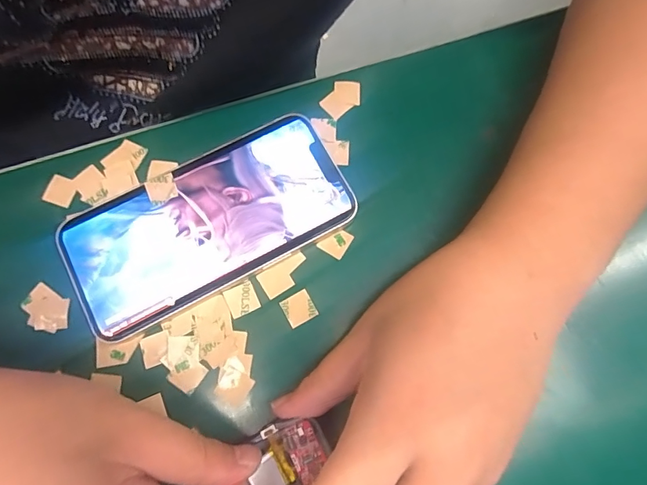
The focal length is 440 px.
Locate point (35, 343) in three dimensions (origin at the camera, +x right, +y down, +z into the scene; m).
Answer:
(-0.142, 0.050, 0.219)

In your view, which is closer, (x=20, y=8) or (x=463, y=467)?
(x=463, y=467)

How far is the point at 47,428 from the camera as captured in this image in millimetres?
149

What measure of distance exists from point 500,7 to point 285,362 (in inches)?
49.70

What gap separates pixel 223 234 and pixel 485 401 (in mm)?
145

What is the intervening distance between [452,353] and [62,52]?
249 millimetres

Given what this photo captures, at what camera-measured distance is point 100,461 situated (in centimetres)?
14.8

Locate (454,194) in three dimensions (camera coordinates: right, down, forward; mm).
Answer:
(72, -27, 238)

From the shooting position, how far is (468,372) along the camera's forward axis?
150 mm

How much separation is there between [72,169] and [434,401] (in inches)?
8.72

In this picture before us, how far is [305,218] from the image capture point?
0.227 m

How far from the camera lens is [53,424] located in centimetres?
15.1

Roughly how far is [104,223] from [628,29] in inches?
10.57

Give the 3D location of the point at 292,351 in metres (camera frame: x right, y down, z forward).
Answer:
(-0.016, 0.055, 0.219)

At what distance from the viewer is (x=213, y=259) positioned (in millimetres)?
223

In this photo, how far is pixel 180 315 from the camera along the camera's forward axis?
8.77 inches

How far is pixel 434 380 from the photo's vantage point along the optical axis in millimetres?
147

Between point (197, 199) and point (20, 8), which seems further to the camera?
point (197, 199)

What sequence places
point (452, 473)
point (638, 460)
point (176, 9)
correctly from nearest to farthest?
point (452, 473)
point (176, 9)
point (638, 460)

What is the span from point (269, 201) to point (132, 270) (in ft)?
0.251

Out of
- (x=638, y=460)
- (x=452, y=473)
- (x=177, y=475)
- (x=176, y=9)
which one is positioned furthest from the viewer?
(x=638, y=460)

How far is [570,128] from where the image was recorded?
0.618 ft

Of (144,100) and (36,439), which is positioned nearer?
(36,439)
